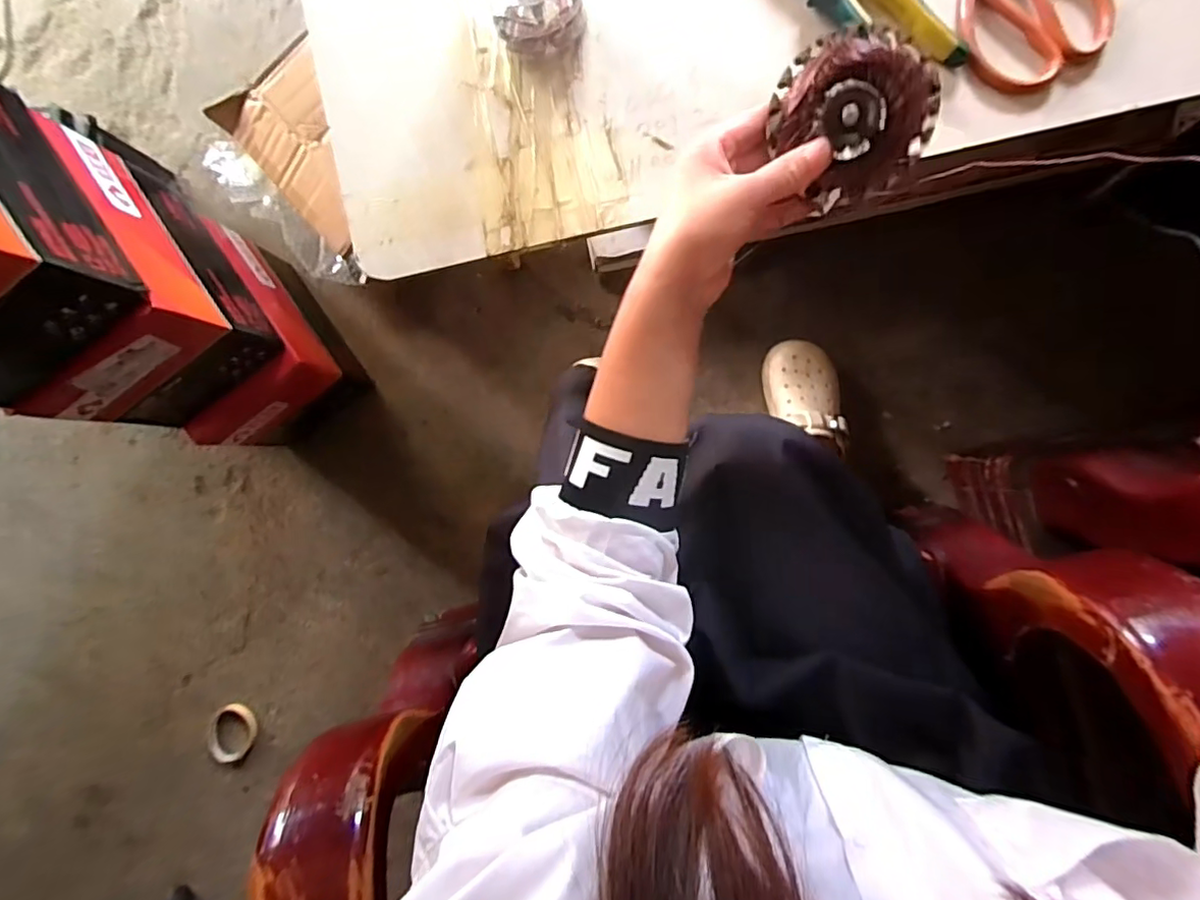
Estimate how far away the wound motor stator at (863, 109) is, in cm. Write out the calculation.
Edge pixels: (770, 159), (910, 43)
Physical size ≈ 10.2 cm
Apparent size = √((910 - 770)² + (159 - 43)²) = 182 px
Focal length ≈ 590 px
Depth = focal length × physical size / apparent size = 590 × 10.2 / 182 = 33.1 cm
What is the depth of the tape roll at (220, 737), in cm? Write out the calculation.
Edge pixels: (232, 703), (232, 766)
Physical size ≈ 10.5 cm
Apparent size = 766 - 703 = 63 px
Depth = focal length × physical size / apparent size = 590 × 10.5 / 63 = 98.3 cm
